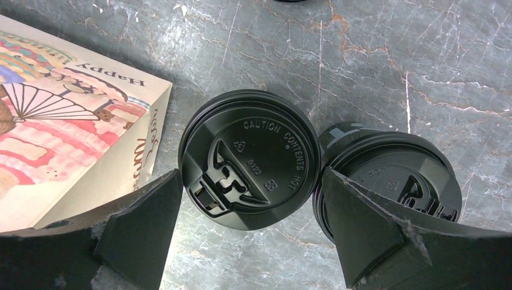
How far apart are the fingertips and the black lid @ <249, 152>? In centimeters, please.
1.3 centimeters

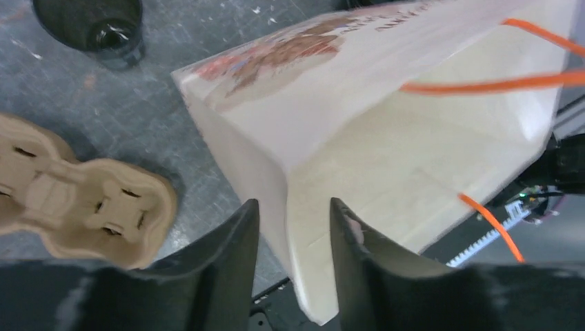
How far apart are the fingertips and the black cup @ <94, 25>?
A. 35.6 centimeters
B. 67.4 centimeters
A. 35.6 centimeters

